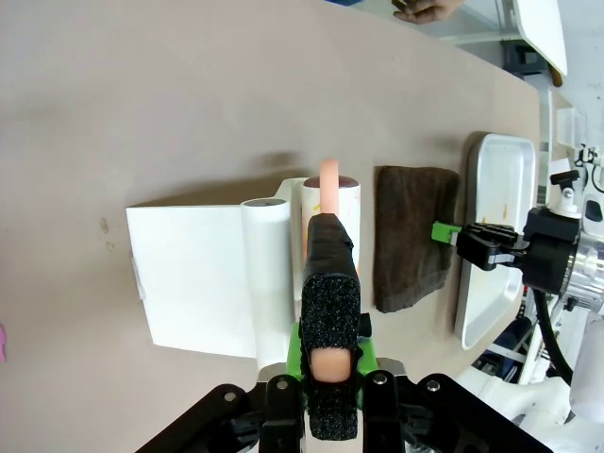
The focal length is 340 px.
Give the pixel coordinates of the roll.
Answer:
[349,213]

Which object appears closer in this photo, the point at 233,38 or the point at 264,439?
the point at 264,439

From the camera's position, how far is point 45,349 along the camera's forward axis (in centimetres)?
17.6

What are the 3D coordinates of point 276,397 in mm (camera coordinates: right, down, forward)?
(-6, 47, 92)

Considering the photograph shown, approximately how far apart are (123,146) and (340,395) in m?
0.198

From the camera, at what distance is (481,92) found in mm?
471

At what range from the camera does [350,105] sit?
33.1 centimetres

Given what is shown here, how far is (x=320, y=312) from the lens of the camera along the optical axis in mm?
105

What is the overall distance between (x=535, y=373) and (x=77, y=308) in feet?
9.553

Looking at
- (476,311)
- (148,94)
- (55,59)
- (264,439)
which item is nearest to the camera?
(264,439)

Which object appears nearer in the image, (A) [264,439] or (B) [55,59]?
(A) [264,439]

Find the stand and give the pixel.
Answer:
(193, 283)

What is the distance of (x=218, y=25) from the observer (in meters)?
0.234

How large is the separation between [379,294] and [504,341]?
91.26 inches

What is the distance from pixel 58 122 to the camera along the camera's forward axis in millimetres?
169

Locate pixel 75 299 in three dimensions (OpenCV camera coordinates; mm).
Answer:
(-144, 43, 191)

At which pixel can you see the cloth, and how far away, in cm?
(413,236), 39.2 cm

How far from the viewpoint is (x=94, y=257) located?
0.652 ft

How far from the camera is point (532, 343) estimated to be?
1818 mm

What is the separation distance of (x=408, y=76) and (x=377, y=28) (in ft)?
0.233
